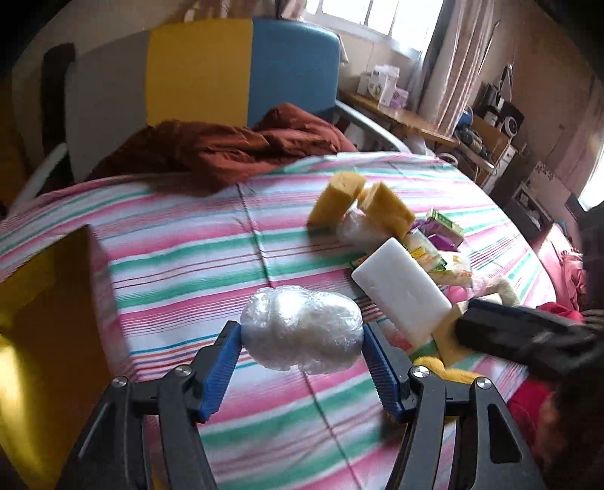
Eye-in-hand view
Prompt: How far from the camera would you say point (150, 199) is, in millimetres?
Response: 261 millimetres

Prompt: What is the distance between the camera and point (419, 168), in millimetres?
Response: 494 millimetres

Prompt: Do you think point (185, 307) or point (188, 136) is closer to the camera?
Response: point (185, 307)

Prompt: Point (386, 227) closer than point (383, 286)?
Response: no

